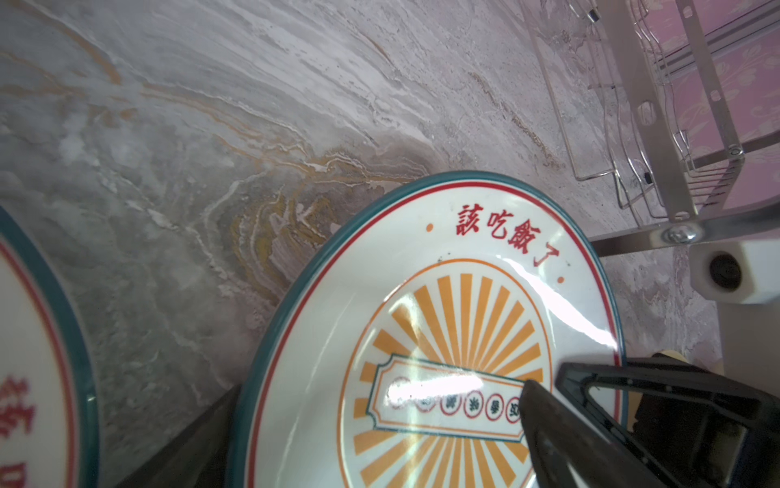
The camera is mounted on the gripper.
Input: how far away is the scale-patterned plate near (445, 302) from the camera in this shot
Use cm.
Output: Around 13.2 cm.
Input: Looking at the image, how far left or right of the fingertips is the scale-patterned plate near (445, 302)? Use cm.
Output: Right 2.9 cm.
